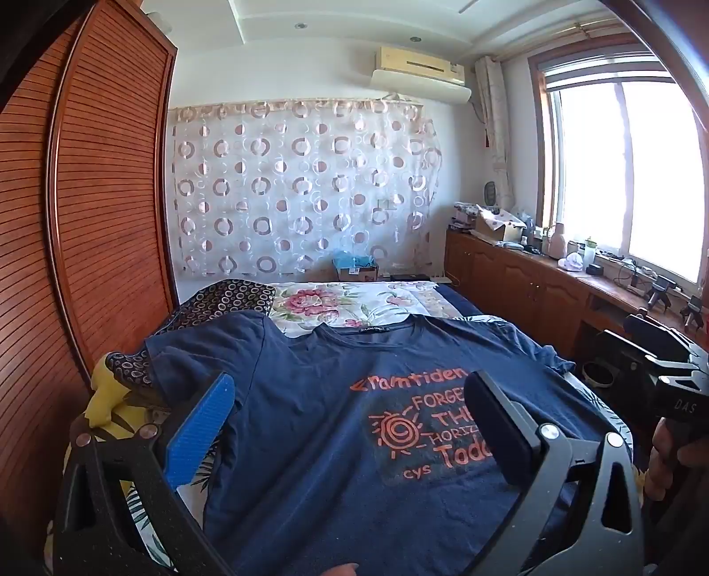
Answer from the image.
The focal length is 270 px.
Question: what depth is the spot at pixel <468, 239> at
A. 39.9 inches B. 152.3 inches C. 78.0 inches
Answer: C.

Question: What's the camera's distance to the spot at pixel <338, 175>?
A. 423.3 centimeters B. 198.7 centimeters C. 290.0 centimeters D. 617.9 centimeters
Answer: B.

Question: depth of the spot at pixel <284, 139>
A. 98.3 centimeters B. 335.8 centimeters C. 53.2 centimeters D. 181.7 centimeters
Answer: D.

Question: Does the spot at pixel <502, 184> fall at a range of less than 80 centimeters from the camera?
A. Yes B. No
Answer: B.

